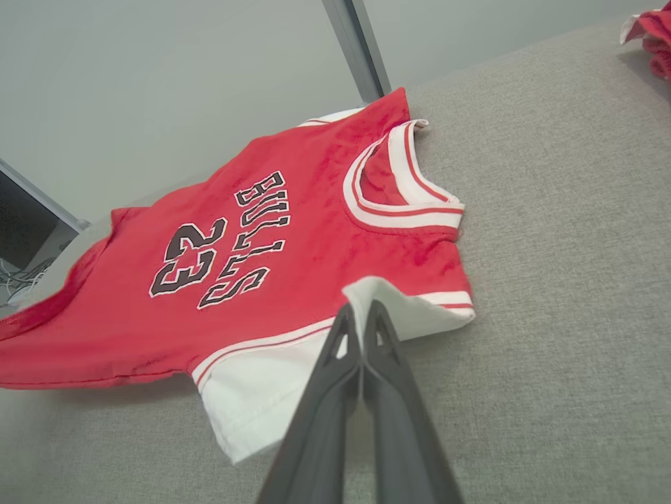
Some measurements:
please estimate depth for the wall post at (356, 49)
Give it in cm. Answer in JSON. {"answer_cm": 70.1}
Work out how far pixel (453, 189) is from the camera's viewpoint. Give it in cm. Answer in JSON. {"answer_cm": 25.7}
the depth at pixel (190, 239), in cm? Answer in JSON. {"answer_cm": 37.2}
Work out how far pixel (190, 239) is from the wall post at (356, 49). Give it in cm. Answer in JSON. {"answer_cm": 54.1}
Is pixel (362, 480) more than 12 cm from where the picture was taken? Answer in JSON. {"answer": true}
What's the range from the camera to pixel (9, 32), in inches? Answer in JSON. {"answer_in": 29.3}
